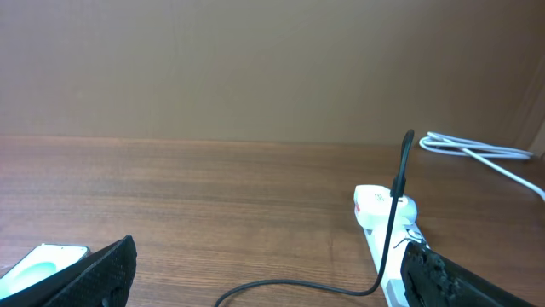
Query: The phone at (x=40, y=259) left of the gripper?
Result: Yes.
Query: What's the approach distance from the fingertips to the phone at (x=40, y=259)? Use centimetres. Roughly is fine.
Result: 15 centimetres.
